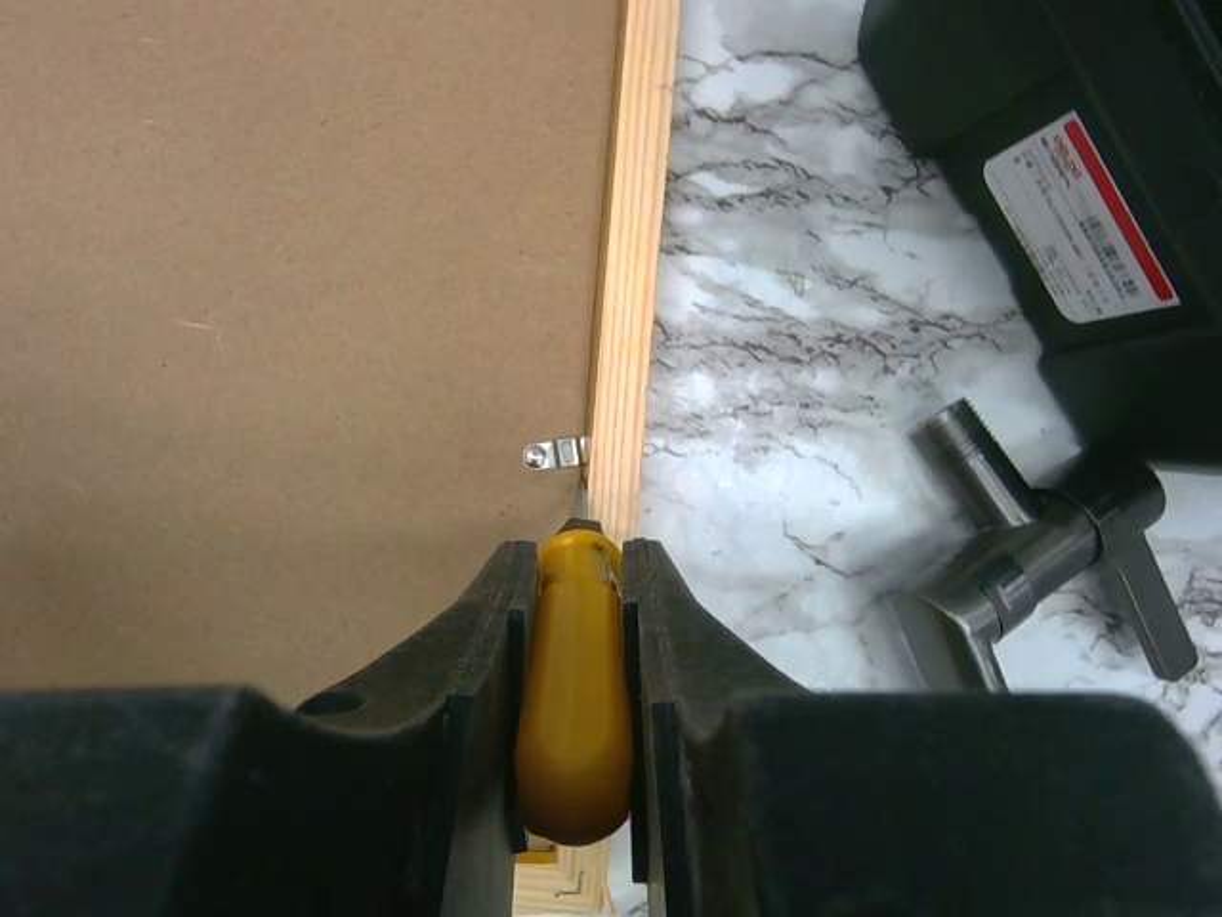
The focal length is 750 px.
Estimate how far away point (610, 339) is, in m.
0.211
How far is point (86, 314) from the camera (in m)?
0.206
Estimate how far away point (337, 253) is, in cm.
21.5
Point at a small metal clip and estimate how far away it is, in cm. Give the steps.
Location: (558, 453)
Opposite edges: (523, 456), (586, 451)
Apparent size = √((586 - 523)² + (456 - 451)²) = 63 px
Actual size ≈ 1.9 cm
Distance = focal length × actual size / apparent size = 750 × 1.9 / 63 = 22.6 cm
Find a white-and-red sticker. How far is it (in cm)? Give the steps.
Location: (1054, 190)
Opposite edges: (1026, 137), (1125, 314)
Apparent size = √((1125 - 1026)² + (314 - 137)²) = 203 px
Actual size ≈ 5.5 cm
Distance = focal length × actual size / apparent size = 750 × 5.5 / 203 = 20.3 cm
